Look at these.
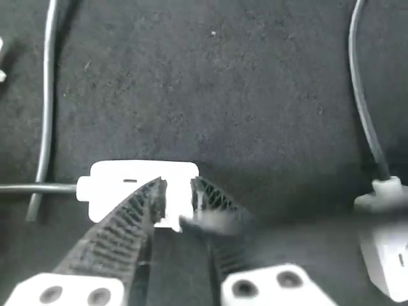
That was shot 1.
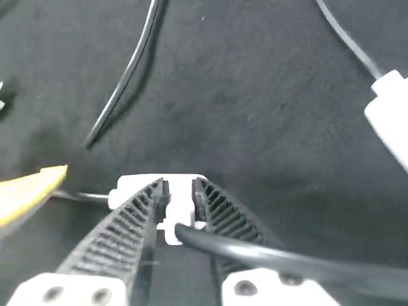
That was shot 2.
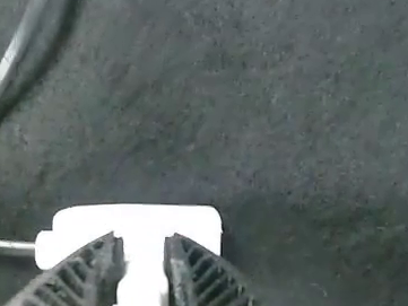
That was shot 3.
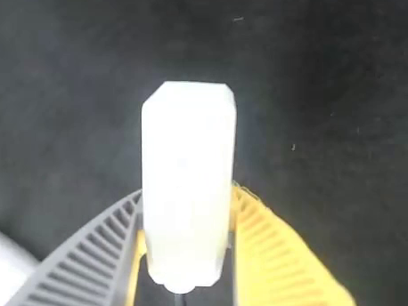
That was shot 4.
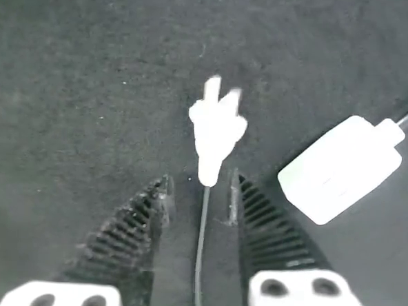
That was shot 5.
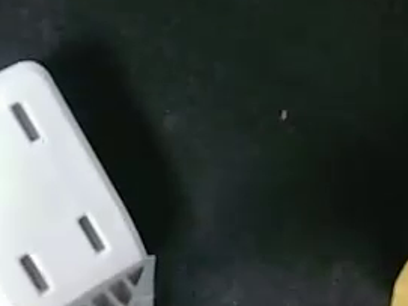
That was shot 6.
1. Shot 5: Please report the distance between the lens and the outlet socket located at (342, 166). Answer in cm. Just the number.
15.0
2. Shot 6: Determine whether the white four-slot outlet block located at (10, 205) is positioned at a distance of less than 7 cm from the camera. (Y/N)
N
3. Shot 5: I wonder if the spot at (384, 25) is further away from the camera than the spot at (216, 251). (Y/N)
N
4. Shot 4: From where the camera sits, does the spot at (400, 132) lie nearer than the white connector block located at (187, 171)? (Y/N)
N
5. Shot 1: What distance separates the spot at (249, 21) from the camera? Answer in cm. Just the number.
13.8
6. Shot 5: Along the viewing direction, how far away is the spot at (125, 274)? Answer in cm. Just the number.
8.5
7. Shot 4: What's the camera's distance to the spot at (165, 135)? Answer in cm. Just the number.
9.8
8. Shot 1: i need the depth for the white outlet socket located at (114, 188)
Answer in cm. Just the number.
13.6
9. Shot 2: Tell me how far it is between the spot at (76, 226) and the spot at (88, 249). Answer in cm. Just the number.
11.2
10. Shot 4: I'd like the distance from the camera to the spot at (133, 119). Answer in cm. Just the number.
19.6
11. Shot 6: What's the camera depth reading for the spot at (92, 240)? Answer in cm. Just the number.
12.0
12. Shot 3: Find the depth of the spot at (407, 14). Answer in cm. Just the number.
15.9
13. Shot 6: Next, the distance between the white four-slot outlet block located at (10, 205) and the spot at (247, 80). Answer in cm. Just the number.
4.6
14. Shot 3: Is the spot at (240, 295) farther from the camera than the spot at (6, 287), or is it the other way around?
spot at (6, 287)
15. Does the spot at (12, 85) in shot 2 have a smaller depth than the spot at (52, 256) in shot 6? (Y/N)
N
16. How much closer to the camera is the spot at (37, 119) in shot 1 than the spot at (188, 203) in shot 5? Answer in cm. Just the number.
3.6
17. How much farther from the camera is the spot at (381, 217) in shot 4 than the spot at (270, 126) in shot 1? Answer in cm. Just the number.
4.6
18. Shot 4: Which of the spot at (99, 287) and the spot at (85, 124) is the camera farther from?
spot at (85, 124)
